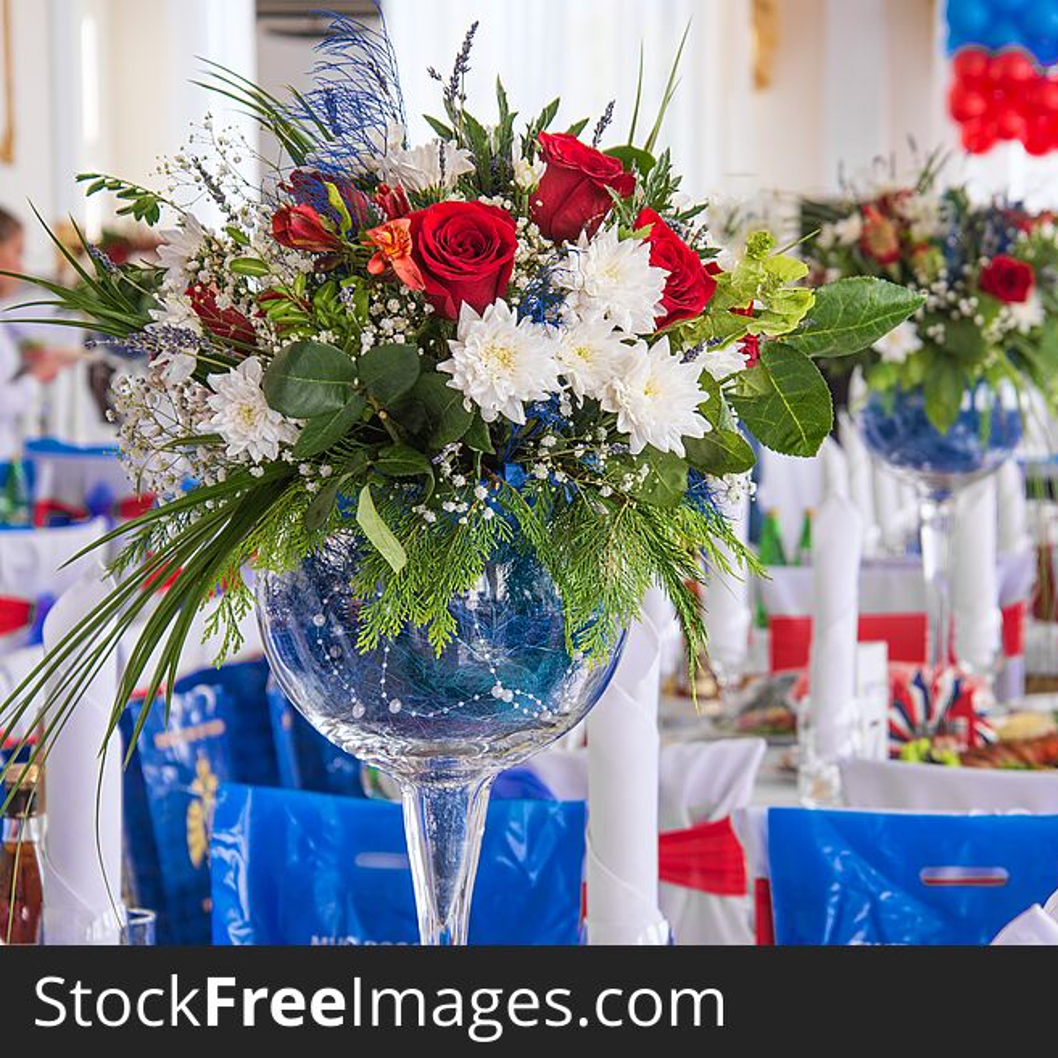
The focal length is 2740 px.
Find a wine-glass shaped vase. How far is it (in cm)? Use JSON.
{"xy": [433, 701], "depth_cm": 213.7}
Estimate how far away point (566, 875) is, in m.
2.801
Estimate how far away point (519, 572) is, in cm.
212.1
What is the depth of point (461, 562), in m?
2.090
